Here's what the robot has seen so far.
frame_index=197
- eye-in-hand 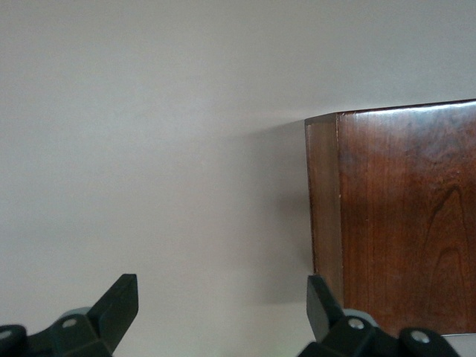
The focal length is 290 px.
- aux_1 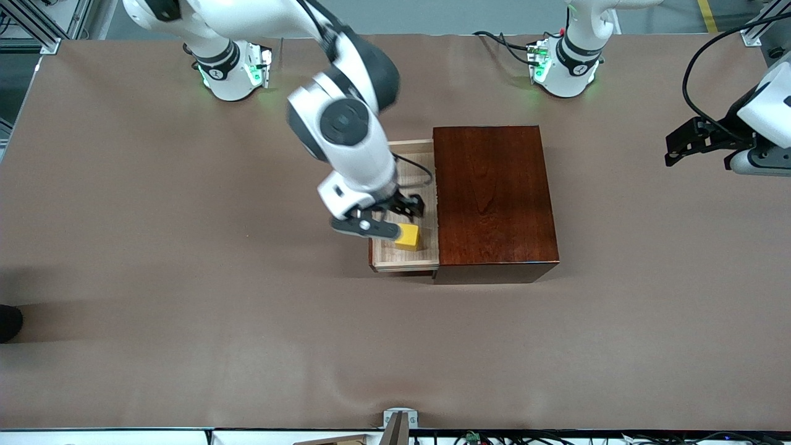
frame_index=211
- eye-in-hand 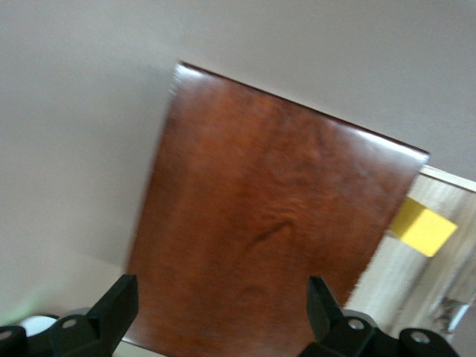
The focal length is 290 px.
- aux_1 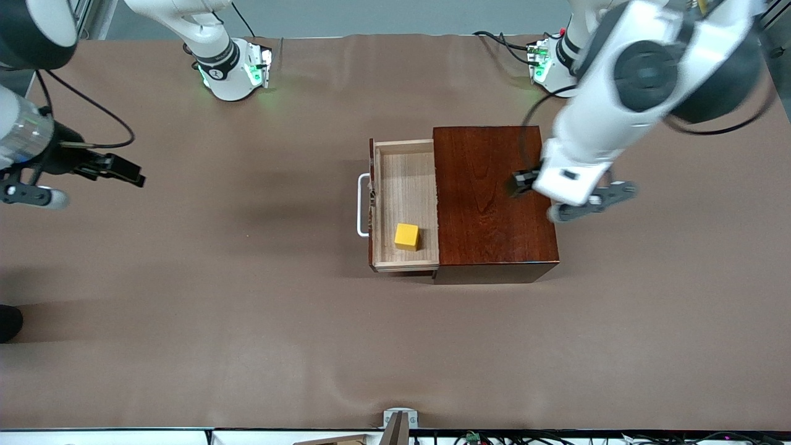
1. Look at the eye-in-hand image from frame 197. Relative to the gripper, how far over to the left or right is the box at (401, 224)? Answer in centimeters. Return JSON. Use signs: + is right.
{"right_cm": 23.7}
